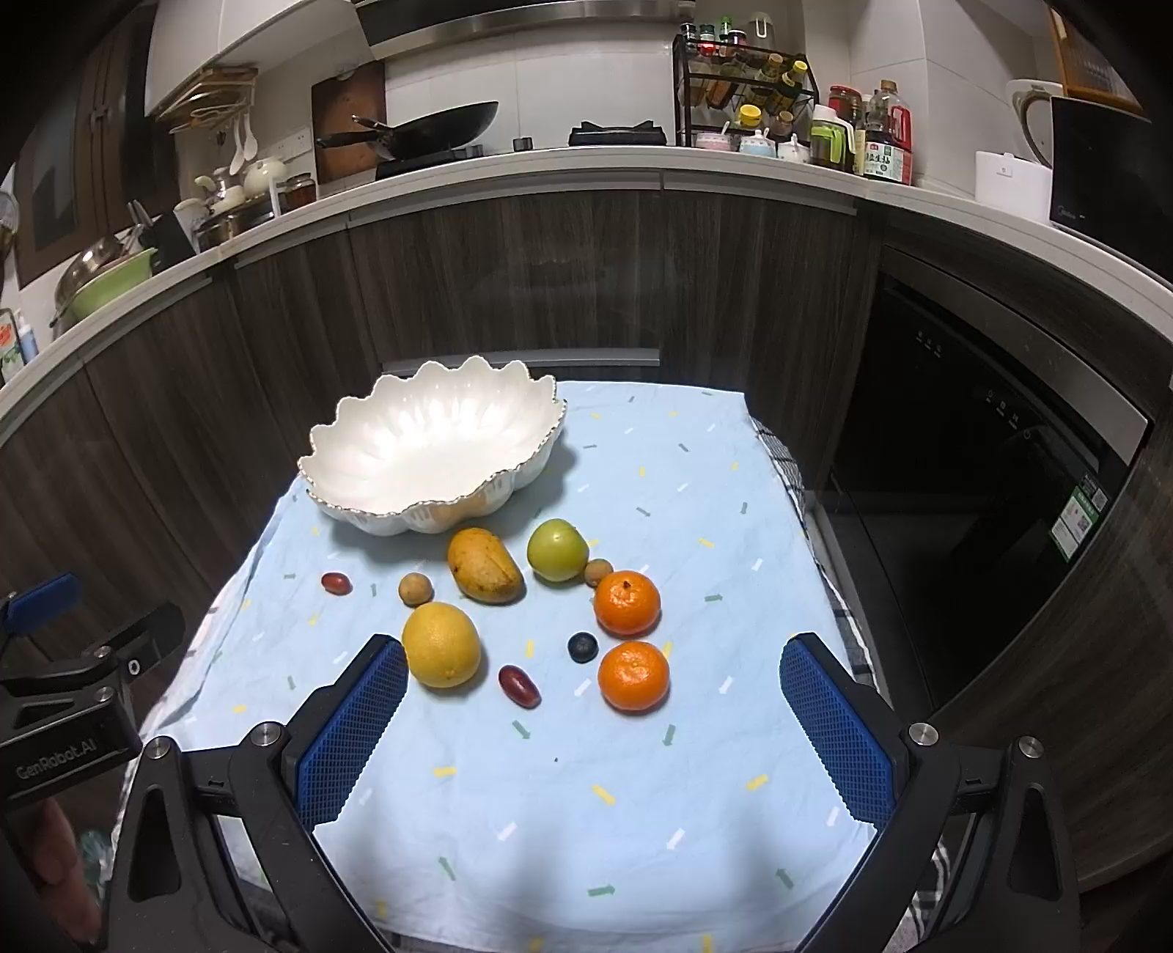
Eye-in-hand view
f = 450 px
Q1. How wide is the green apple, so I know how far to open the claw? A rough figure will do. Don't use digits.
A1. four centimetres

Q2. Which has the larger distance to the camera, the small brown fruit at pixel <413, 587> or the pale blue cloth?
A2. the small brown fruit

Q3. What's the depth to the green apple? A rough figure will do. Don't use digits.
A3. thirty-four centimetres

